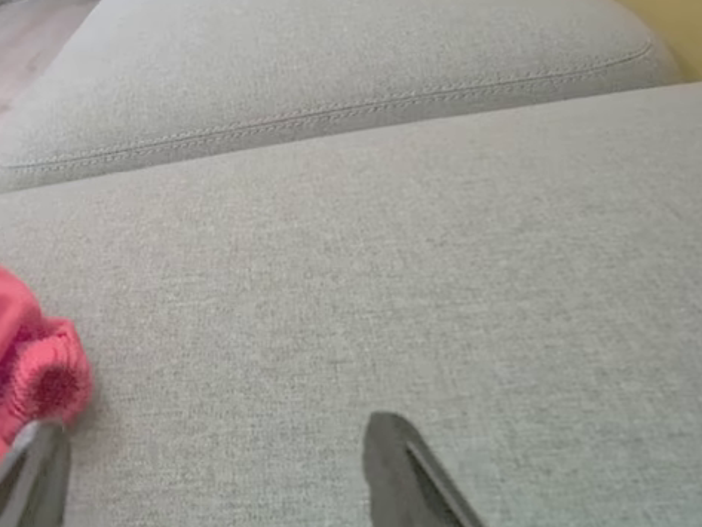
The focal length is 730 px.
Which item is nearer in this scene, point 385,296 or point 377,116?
point 385,296

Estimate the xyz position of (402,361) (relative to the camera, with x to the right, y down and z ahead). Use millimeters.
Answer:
(14, 28, 213)

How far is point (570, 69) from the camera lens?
57.2cm

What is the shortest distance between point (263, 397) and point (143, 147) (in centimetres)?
39.2

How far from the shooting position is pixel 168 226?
0.30 metres

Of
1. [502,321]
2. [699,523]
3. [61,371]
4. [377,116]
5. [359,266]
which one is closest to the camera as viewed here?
[699,523]

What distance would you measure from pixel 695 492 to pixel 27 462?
5.74 inches

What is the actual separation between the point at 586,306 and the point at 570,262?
0.081 feet

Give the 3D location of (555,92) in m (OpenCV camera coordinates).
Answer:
(0.138, -0.115, 0.568)

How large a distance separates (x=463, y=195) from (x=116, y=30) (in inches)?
22.42

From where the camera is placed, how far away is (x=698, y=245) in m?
0.26

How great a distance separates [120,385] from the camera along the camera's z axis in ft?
0.69

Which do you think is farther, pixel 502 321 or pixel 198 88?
pixel 198 88

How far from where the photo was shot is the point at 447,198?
0.992 ft

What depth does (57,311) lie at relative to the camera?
24.7 centimetres

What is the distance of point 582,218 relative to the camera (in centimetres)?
27.7

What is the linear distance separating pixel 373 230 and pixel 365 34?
37.2 centimetres

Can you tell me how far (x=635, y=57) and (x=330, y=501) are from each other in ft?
1.65

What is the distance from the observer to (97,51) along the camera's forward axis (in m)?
0.70

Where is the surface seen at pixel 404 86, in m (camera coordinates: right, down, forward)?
(0.035, -0.123, 0.564)

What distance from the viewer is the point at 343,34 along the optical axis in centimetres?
62.0

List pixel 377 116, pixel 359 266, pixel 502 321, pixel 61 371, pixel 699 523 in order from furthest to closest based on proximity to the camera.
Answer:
pixel 377 116, pixel 359 266, pixel 502 321, pixel 61 371, pixel 699 523

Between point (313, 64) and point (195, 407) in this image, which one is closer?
point (195, 407)
